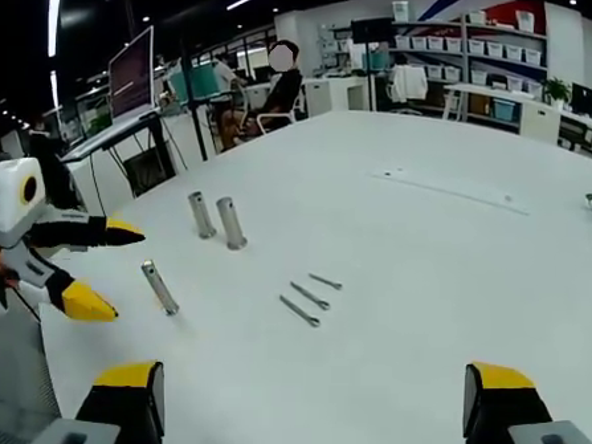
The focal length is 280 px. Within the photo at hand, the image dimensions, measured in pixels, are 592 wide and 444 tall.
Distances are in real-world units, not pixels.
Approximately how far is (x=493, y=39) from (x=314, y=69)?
3.711 meters

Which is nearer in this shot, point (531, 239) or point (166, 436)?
point (166, 436)

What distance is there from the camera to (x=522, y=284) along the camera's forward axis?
8.61 inches

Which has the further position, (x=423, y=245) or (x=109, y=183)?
(x=109, y=183)

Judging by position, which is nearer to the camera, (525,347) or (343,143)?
(525,347)

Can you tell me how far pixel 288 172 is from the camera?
0.549 metres

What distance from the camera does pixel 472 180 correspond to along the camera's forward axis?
16.82 inches

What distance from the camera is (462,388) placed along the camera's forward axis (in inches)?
5.96

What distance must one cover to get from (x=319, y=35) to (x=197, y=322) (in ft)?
21.818

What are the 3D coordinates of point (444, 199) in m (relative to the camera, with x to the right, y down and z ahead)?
(0.224, -0.037, 0.382)

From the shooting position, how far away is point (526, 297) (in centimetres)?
20.3

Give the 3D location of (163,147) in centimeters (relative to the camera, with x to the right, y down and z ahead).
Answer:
(-45.0, -26.0, 86.0)

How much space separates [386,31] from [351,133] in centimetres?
360.6

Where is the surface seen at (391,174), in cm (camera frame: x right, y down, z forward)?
(17.1, -8.8, 48.1)

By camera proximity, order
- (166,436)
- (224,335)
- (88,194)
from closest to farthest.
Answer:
(166,436) < (224,335) < (88,194)

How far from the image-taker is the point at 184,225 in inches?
16.75

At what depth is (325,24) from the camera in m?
5.129

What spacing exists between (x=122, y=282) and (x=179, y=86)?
1.860 metres

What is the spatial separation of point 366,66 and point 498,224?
13.232 feet

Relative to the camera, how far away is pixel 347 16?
187.13 inches

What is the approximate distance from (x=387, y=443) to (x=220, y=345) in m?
0.160

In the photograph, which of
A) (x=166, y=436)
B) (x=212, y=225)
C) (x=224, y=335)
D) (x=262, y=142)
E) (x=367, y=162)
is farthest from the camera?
(x=262, y=142)

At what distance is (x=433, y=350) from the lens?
0.187m
